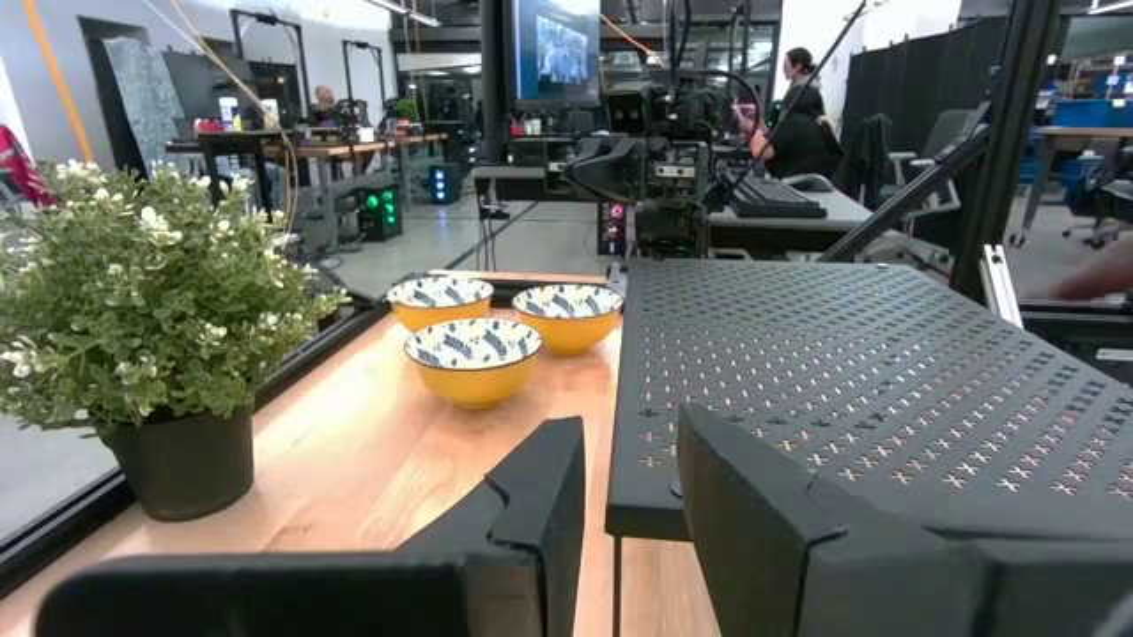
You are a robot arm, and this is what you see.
[request] Could you estimate how far the black perforated rack @ (962, 423) is from the camera (cm)? Digits only.
[reply] 22.4
[request] Could you estimate how far the bowl @ (470, 344) is from the camera (cm)? Digits only.
[reply] 55.5
[request] Could you estimate how far the potted plant @ (160, 308) is from the camera (cm)? Digits only.
[reply] 28.8
[request] In the real world, how wide is the bowl @ (470, 344) (cm)? Digits only.
[reply] 9.8
